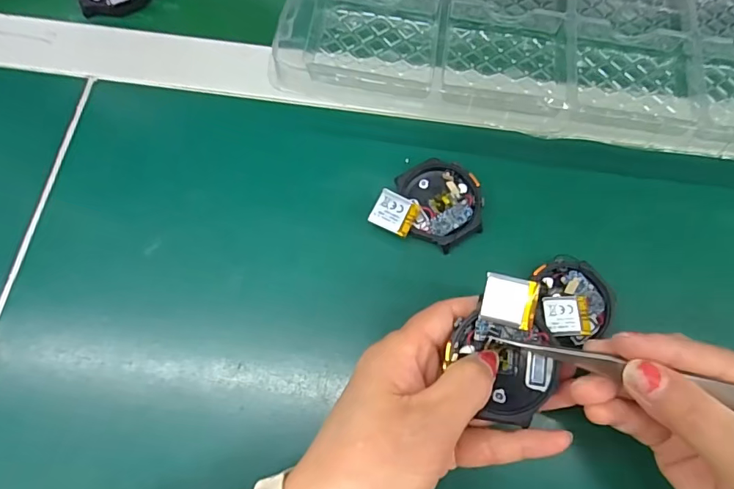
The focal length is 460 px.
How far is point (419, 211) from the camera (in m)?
0.261
